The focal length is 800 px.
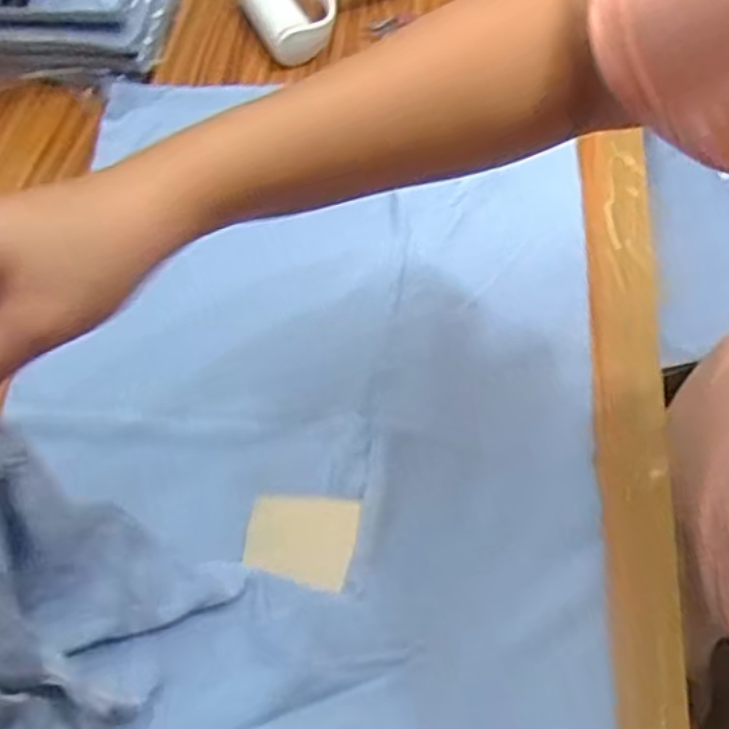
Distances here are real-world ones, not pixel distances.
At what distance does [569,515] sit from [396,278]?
0.635ft

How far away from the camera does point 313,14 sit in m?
0.724

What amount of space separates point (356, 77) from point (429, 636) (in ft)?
0.960

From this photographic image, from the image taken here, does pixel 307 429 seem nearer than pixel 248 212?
No

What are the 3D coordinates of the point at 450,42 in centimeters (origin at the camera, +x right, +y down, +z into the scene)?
(3.7, -13.7, 32.7)

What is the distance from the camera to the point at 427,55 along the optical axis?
1.063 feet

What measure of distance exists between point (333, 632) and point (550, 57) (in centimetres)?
30.9

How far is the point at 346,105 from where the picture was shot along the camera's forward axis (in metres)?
0.315

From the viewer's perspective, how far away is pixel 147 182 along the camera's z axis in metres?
0.268

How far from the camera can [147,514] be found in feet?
1.593

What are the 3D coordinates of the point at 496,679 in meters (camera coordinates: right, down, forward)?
(0.068, 0.161, 0.438)

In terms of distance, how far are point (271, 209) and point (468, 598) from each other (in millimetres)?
251

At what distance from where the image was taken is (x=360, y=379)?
0.528m

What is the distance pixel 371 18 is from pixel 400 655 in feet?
1.838

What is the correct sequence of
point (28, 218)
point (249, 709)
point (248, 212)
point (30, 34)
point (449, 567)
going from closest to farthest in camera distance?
point (28, 218) < point (248, 212) < point (249, 709) < point (449, 567) < point (30, 34)

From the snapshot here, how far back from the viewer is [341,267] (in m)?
0.565

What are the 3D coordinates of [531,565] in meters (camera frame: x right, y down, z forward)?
(0.093, 0.110, 0.463)

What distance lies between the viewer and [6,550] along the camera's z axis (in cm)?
30.1

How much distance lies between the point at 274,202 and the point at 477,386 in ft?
0.793

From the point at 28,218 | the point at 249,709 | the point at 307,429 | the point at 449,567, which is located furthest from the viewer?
the point at 307,429

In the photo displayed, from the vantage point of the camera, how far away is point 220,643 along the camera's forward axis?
0.423m

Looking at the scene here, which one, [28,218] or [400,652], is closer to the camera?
[28,218]

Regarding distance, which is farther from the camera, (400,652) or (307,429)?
(307,429)
